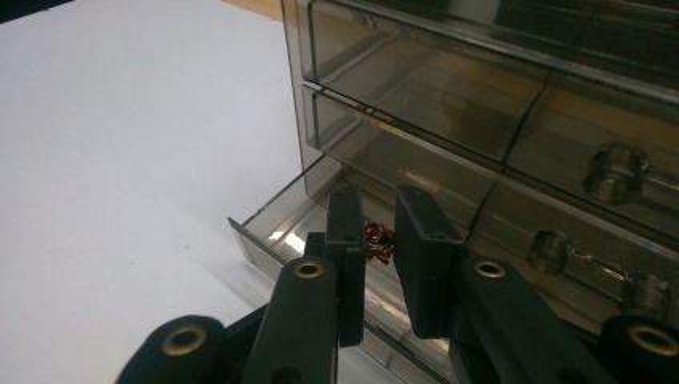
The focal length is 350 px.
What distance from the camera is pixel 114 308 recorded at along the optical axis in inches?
5.81

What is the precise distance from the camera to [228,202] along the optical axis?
18.7 cm

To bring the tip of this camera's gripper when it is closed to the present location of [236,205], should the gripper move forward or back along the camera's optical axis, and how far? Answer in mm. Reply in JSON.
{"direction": "forward", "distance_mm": 73}

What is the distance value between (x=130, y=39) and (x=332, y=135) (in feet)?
0.94

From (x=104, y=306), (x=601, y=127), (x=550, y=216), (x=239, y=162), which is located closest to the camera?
(x=601, y=127)

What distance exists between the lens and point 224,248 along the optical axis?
16.7cm

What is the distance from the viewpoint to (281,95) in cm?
25.5

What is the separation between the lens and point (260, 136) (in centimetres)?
22.4

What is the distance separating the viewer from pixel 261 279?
0.514 ft

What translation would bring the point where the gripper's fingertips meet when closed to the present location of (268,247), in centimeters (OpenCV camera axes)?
(-3.5, 1.4, 1.6)

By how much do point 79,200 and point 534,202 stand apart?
217mm

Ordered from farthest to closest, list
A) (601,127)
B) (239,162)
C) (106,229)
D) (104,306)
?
(239,162), (106,229), (104,306), (601,127)

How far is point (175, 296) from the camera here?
0.15 m

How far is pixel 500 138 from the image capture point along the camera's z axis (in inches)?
3.76

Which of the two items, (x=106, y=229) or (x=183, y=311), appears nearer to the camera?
(x=183, y=311)

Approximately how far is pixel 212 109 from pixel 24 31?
9.67 inches

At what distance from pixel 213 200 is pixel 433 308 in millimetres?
144

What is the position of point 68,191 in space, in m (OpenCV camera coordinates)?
(-0.151, 0.000, 0.193)

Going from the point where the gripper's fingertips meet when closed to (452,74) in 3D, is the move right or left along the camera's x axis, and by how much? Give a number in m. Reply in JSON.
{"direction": "right", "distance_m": 0.021}

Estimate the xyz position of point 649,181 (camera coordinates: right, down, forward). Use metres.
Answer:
(0.069, -0.002, 0.077)

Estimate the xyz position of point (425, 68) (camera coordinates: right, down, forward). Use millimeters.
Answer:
(24, -35, 97)

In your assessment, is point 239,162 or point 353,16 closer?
point 353,16

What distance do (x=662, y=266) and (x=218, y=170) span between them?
19.4 centimetres

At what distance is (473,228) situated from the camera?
123 millimetres

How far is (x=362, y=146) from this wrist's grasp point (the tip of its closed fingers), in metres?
0.03

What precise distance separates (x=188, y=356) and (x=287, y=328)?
0.01 metres
